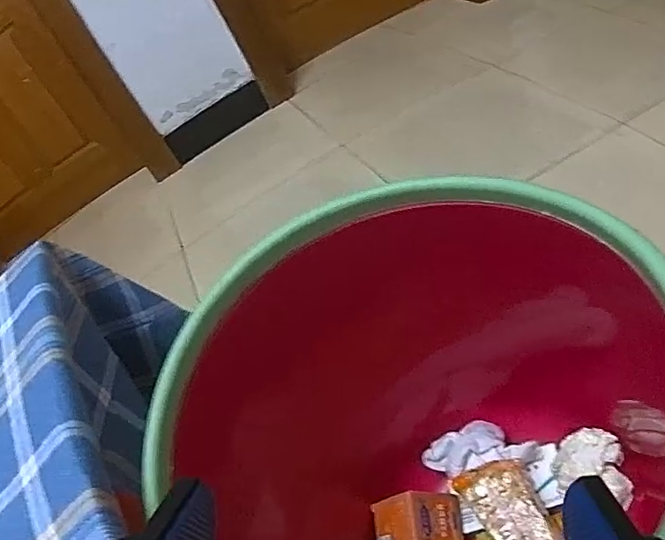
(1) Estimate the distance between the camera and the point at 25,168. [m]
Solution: Looks like 1.78 meters.
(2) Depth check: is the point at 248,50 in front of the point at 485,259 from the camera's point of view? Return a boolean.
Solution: false
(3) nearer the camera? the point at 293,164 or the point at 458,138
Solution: The point at 458,138, it seems.
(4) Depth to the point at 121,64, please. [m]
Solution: It's 1.50 meters away.
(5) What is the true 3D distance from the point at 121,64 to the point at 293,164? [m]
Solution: Somewhere around 0.66 meters.
